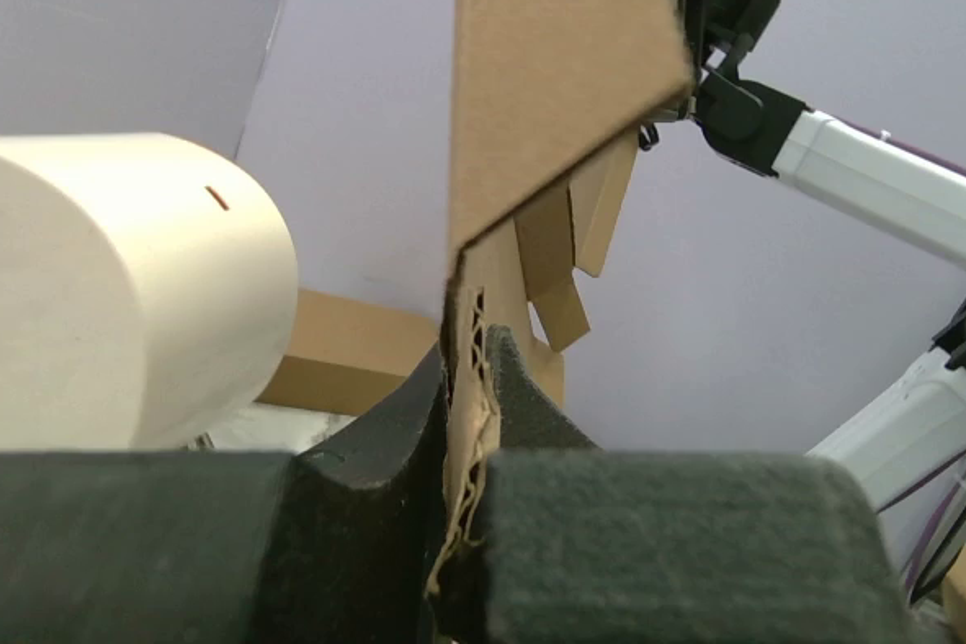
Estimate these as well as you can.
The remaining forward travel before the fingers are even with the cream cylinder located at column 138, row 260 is 0.147 metres.
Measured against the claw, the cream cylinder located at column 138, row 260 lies left.
